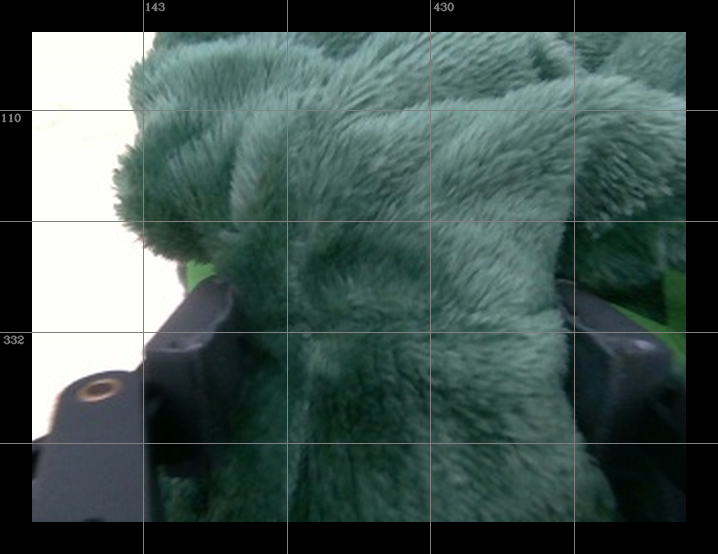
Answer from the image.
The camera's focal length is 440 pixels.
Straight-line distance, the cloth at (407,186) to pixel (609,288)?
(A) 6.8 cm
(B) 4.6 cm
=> (B)
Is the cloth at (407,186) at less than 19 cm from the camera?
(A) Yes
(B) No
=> (A)
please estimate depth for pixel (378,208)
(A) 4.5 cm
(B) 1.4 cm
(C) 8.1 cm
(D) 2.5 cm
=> (C)
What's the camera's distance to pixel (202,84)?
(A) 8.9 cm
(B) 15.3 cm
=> (A)
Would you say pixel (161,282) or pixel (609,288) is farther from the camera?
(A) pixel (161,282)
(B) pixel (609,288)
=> (A)
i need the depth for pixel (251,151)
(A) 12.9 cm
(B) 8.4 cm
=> (B)
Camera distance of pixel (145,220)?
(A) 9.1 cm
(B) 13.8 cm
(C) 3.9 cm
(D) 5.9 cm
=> (A)
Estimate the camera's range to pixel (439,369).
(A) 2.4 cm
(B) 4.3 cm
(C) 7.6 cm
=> (C)
